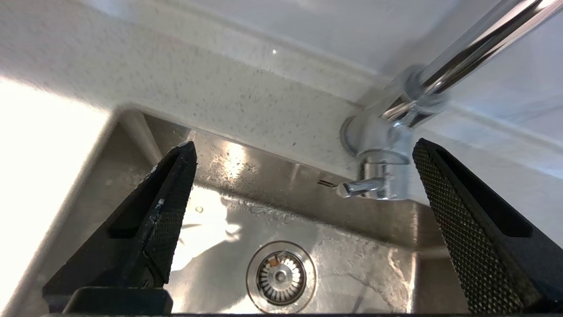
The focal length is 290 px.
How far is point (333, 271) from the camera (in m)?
0.523
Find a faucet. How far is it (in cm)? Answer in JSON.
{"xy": [376, 131], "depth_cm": 28.7}
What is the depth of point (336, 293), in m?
0.514
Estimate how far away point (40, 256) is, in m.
0.247
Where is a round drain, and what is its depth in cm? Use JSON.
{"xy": [280, 274], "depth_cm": 50.3}
